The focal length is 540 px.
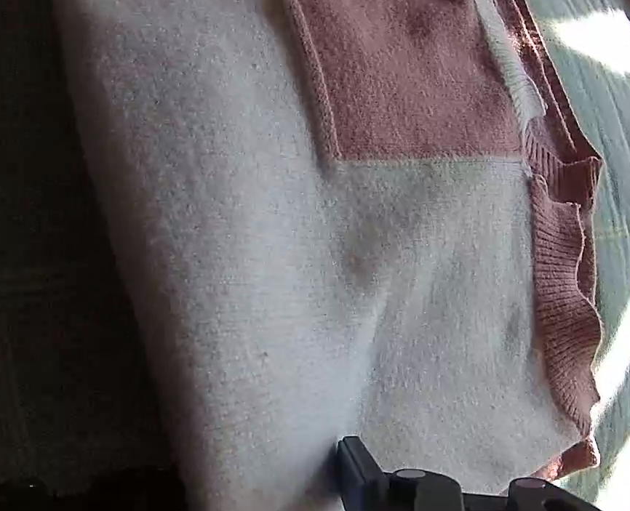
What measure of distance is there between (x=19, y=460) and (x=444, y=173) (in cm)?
18.1

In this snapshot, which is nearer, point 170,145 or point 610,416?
point 170,145

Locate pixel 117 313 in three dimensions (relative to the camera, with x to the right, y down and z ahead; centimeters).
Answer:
(-5.0, 1.4, 13.0)

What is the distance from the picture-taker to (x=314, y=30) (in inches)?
7.39

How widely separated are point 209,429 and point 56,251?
0.203ft

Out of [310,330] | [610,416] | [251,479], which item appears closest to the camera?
[251,479]

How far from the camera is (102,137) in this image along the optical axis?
0.114 meters

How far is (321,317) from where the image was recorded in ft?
0.481

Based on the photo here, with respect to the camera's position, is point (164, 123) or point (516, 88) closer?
point (164, 123)

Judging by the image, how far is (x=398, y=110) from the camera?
0.205 meters

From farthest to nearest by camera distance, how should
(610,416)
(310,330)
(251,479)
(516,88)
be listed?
(610,416)
(516,88)
(310,330)
(251,479)

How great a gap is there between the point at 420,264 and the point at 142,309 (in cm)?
10.5

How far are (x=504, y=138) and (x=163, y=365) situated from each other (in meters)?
0.196

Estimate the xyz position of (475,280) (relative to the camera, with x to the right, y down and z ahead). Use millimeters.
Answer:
(66, 9, 217)

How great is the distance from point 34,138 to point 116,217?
0.048 metres

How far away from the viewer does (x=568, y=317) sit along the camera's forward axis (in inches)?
10.01

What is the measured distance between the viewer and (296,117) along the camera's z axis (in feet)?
0.516

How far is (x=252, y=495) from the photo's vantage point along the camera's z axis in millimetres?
117

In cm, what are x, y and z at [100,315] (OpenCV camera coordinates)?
(-5.4, 1.4, 12.9)

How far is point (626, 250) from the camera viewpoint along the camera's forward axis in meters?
0.356

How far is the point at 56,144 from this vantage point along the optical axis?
135 millimetres

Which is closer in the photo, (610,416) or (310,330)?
(310,330)

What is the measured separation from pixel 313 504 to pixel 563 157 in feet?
0.842
